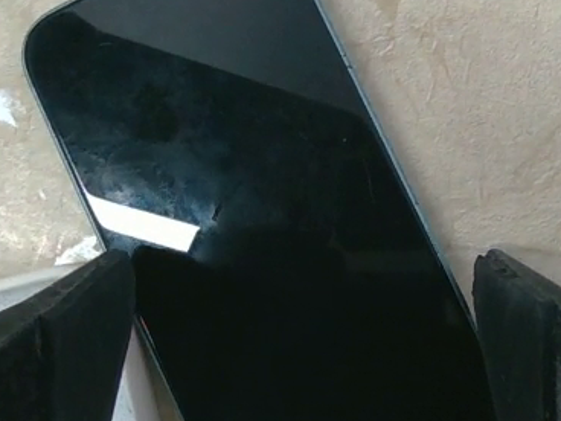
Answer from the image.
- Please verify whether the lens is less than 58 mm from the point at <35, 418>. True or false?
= false
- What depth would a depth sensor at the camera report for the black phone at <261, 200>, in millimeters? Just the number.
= 159
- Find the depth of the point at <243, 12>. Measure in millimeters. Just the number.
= 160
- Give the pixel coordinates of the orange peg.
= not in view
